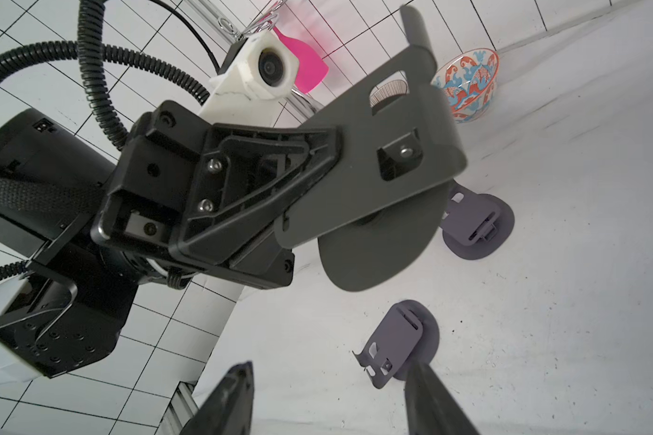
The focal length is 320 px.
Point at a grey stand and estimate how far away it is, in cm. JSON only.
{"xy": [478, 219], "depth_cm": 37.3}
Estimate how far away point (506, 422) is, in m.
0.274
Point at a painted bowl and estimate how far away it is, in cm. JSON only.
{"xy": [466, 78], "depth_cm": 50.9}
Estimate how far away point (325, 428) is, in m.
0.397
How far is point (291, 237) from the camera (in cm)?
12.4
